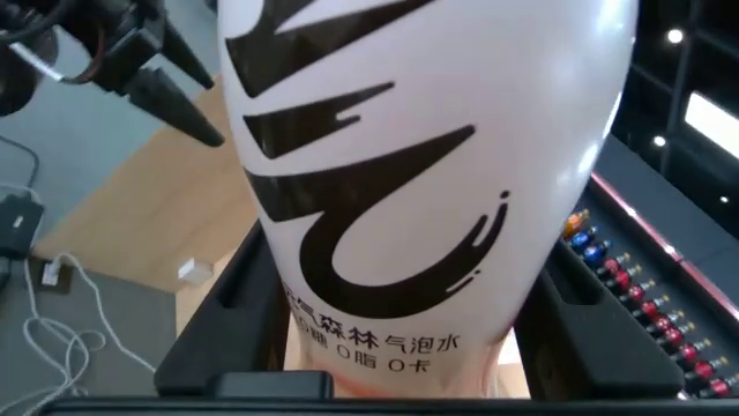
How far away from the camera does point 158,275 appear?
1.38 meters

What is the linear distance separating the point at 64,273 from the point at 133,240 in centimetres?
22.3

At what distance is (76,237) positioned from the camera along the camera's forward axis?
1.17 metres

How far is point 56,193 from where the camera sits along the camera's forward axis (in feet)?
4.25

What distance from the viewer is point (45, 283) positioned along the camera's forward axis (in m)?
1.14

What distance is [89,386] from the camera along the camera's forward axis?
1.05 m

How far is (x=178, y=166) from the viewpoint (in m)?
1.11

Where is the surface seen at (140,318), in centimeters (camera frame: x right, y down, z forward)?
(-78.7, 38.0, 130.9)

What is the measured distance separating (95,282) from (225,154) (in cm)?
65.7

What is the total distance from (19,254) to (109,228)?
23.4 cm

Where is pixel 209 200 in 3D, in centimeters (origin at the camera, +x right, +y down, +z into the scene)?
(-50.7, -2.7, 121.8)

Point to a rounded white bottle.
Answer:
(427, 116)

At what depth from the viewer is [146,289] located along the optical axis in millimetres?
1400

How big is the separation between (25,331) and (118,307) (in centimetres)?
25.9

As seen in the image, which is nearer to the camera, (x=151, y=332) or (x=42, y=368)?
(x=42, y=368)

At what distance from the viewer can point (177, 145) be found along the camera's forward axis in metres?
1.06
